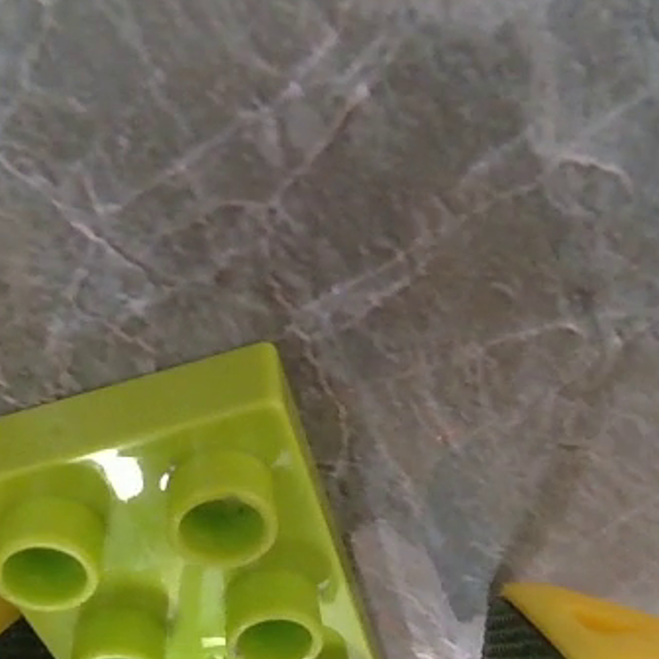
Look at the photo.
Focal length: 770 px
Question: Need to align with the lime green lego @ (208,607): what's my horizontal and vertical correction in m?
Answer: Left 0.006 m, then up 0.015 m.

